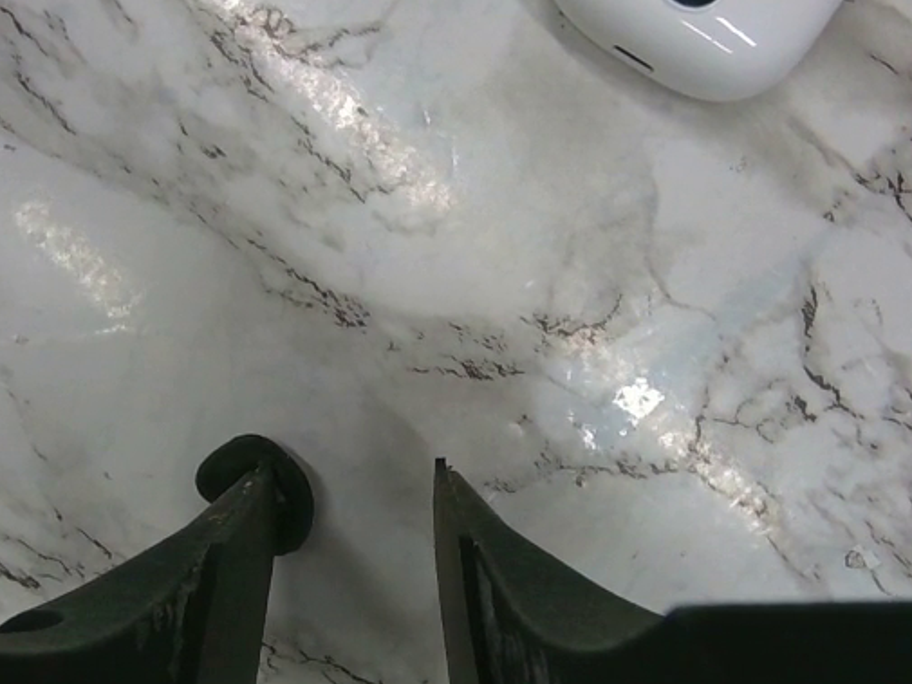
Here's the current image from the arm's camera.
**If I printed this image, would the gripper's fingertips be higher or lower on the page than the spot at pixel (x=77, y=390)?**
Lower.

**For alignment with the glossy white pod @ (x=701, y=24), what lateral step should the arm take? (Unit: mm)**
64 mm to the right.

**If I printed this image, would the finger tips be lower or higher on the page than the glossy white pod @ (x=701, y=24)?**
Lower.

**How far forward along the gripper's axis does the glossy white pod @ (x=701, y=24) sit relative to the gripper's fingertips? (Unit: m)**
0.050 m.

